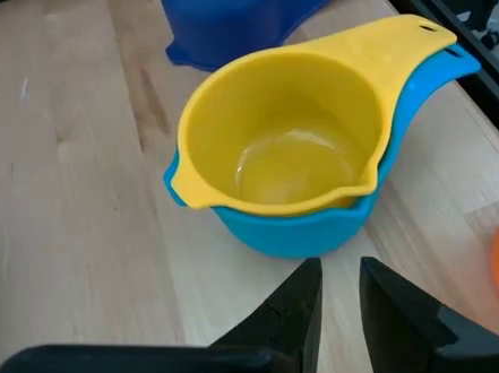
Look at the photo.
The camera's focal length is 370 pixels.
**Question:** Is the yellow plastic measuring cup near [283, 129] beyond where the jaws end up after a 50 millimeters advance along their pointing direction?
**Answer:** yes

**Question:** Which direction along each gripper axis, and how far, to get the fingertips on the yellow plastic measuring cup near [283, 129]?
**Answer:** 0.021 meters to the left, 0.029 meters up, 0.091 meters forward

